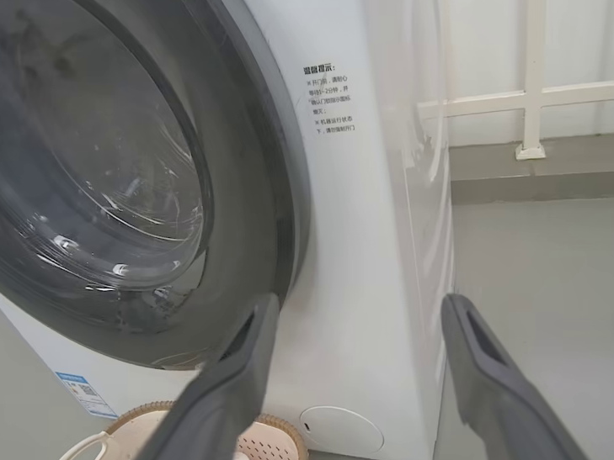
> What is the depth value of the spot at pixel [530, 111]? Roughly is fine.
I'd say 1.08 m.
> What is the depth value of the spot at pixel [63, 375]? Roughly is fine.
I'd say 0.68 m.
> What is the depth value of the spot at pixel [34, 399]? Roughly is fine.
I'd say 0.86 m.
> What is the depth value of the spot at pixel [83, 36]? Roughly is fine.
I'd say 0.38 m.
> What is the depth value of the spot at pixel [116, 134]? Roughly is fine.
I'd say 0.44 m.
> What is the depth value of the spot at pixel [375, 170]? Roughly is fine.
I'd say 0.31 m.
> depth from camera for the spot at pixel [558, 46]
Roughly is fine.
Roughly 1.04 m.
